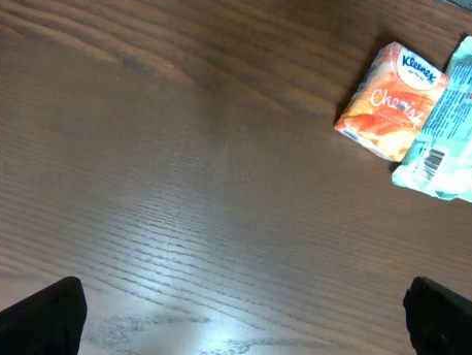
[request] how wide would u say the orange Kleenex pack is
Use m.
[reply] 0.053 metres
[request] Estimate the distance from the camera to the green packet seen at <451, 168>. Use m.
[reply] 0.248 metres
